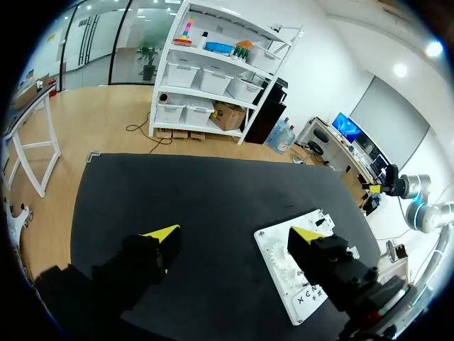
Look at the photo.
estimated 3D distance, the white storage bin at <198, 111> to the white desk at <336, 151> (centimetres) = 268
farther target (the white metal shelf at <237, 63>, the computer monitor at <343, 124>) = computer monitor
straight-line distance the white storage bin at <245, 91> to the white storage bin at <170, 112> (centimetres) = 79
